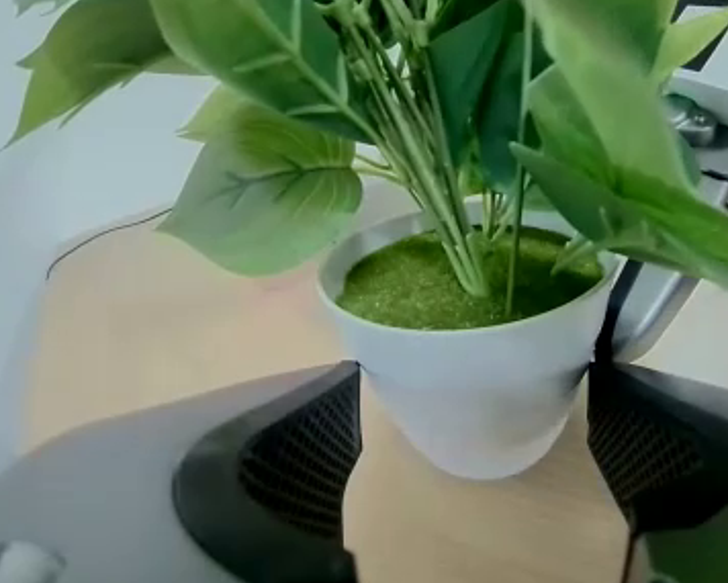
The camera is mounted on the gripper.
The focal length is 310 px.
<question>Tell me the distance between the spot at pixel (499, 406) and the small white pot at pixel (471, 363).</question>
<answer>That's roughly 2.0 centimetres.</answer>
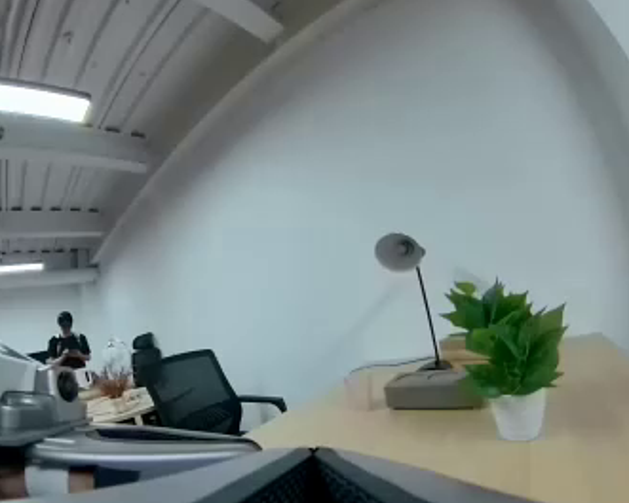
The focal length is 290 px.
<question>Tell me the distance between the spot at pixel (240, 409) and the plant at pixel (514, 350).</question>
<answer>That's roughly 147.7 centimetres.</answer>
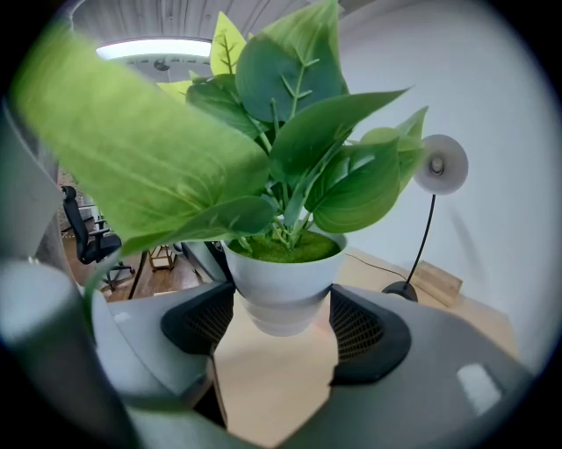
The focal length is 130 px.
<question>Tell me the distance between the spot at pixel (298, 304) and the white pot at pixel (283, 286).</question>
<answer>That's roughly 2.1 centimetres.</answer>
